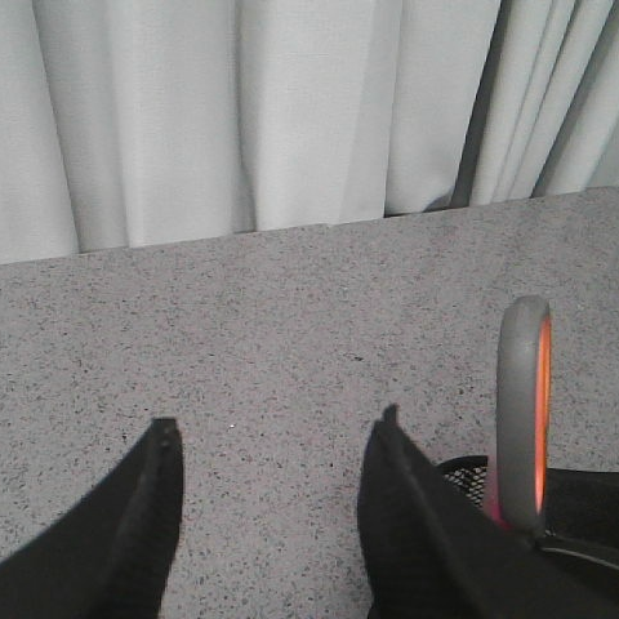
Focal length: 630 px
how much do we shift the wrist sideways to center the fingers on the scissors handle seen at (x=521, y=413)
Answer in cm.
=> Estimate: 5.2 cm right.
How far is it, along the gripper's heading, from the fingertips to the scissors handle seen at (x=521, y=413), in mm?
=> 19 mm in the pointing direction.
